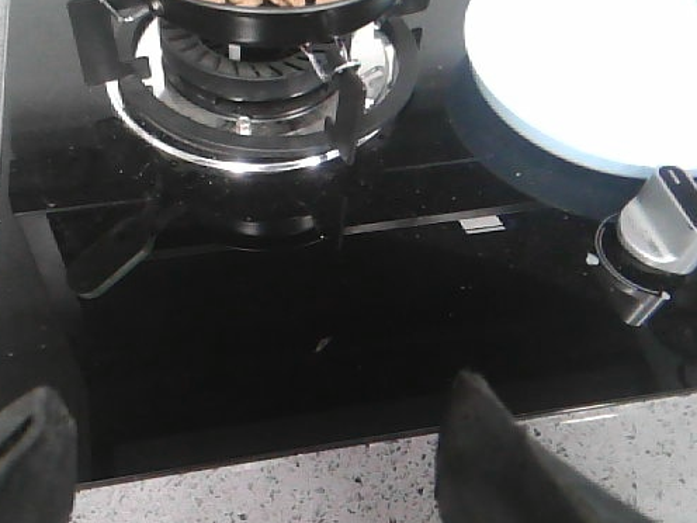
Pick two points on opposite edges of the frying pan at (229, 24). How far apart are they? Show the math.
True size ≈ 13.3 cm
Edge pixels: (115, 15), (382, 15)
Size in pixels = 382 - 115 = 267 px
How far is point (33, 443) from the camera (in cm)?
9.4
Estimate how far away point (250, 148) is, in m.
0.357
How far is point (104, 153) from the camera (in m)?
0.372
